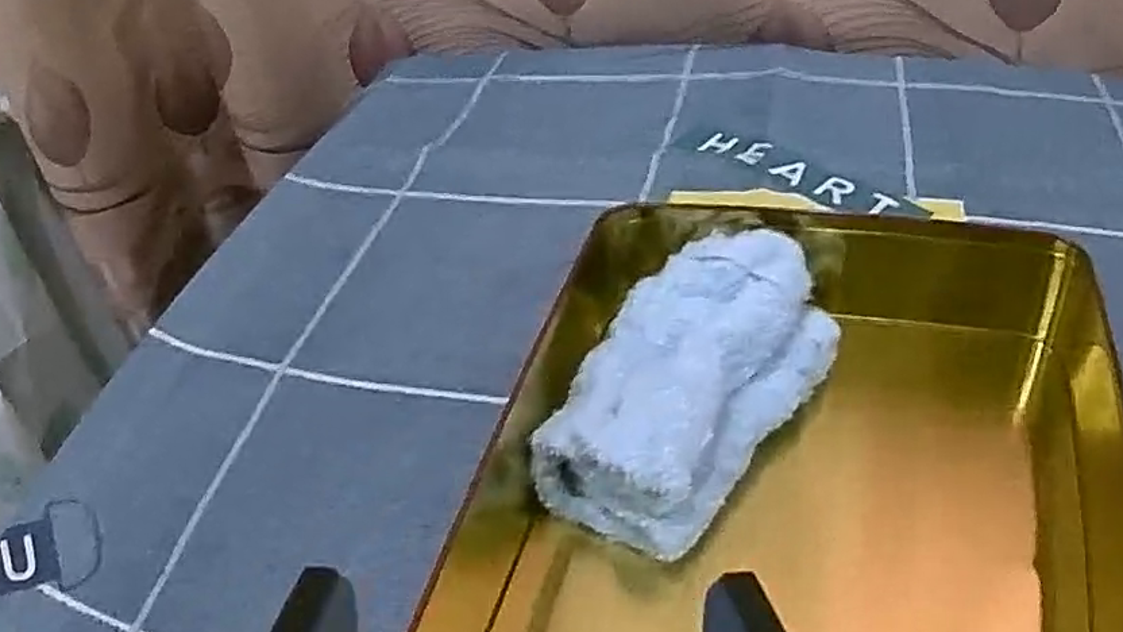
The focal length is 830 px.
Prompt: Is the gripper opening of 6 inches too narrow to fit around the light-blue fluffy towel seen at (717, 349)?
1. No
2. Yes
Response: 1.

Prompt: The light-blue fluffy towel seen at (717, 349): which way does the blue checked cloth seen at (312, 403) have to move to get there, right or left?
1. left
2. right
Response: 2.

